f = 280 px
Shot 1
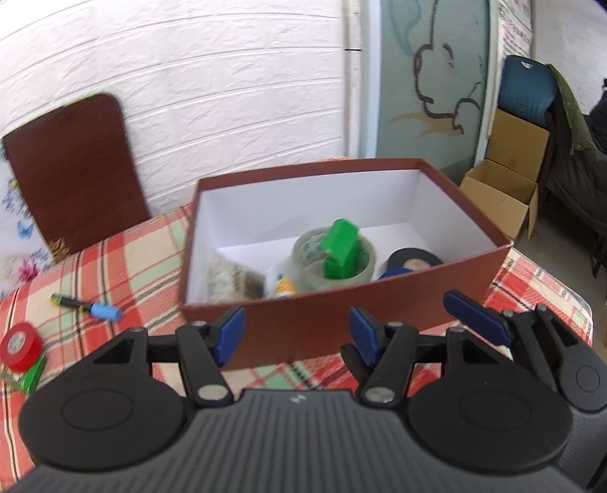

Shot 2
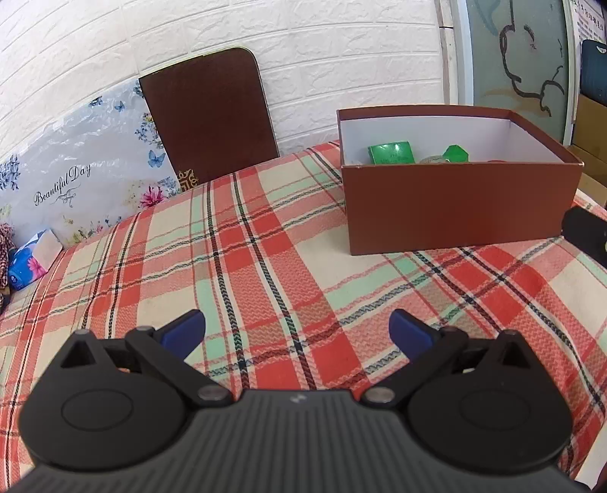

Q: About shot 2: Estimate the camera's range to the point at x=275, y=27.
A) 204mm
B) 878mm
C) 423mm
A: C
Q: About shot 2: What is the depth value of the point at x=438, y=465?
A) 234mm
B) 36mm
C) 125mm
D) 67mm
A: B
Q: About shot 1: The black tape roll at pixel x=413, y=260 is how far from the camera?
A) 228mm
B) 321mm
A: B
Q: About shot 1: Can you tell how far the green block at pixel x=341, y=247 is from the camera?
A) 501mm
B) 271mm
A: B
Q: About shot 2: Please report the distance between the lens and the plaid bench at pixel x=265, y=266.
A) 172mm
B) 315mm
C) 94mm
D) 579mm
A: B
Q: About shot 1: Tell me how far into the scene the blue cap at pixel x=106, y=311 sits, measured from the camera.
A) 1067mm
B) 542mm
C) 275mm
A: C
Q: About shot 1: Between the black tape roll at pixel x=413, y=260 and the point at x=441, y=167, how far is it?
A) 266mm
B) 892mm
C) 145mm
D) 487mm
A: B
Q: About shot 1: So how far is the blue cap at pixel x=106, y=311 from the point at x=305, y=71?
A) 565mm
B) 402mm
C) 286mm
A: A
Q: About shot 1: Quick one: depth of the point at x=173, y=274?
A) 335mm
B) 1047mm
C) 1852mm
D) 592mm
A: A
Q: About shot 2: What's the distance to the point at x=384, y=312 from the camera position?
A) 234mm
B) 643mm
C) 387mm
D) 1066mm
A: A
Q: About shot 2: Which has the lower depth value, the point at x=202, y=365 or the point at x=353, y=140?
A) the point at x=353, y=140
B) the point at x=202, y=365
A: B
